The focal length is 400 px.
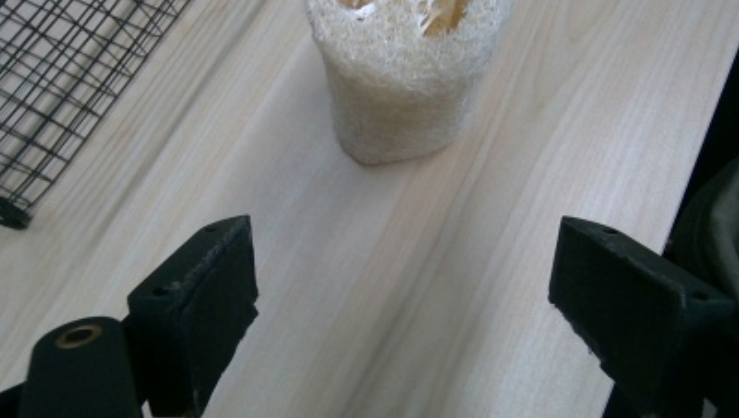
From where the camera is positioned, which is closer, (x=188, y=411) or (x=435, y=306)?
(x=188, y=411)

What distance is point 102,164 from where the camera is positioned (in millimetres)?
191

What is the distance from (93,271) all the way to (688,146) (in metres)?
0.267

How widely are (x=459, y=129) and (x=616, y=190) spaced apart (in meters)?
0.071

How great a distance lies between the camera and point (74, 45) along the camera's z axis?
0.212 meters

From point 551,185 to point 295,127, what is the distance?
11.8cm

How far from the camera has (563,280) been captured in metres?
0.094

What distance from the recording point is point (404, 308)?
16.3cm

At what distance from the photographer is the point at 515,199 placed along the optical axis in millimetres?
172

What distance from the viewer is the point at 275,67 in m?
0.199

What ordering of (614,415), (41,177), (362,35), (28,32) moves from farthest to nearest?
(28,32) > (41,177) > (614,415) > (362,35)

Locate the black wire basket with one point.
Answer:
[52,76]

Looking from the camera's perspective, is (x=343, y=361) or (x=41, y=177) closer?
(x=343, y=361)

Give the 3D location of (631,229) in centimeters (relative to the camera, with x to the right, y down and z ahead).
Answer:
(10.8, 0.8, 16.4)

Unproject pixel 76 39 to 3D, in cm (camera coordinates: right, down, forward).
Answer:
(-15.6, -9.1, 21.3)

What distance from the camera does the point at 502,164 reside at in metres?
0.176

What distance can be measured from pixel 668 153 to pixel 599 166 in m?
0.030

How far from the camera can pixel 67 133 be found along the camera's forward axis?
7.77 inches
